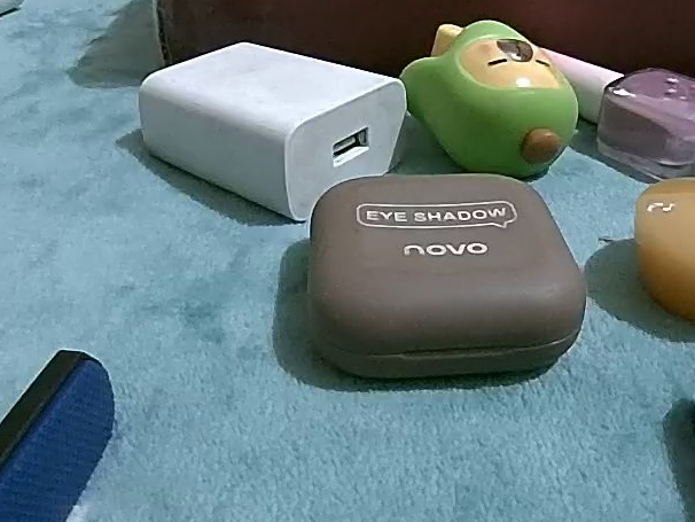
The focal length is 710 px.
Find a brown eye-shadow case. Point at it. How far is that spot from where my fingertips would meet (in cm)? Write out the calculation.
Where the fingertips would meet: at (398, 346), depth ~ 13.1 cm
Brown eye-shadow case: at (442, 286), depth ~ 11.3 cm
Ahead = object depth - fingertip depth = 11.3 - 13.1 = -1.8 cm
Right of the fingertips ~ 0.7 cm
Down from the fingertips ~ -1.5 cm
Distance = sqrt(ahead**2 + right**2 + down**2) = sqrt((-1.8)**2 + 0.7**2 + (-1.5)**2) = 2.4 cm
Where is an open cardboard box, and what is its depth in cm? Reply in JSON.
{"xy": [568, 22], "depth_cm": 23.3}
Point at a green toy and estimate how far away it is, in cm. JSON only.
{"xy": [493, 114], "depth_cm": 16.9}
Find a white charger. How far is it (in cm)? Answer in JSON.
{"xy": [270, 125], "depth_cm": 15.4}
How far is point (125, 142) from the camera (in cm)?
19.4
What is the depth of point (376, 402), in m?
0.11
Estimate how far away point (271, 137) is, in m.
0.15
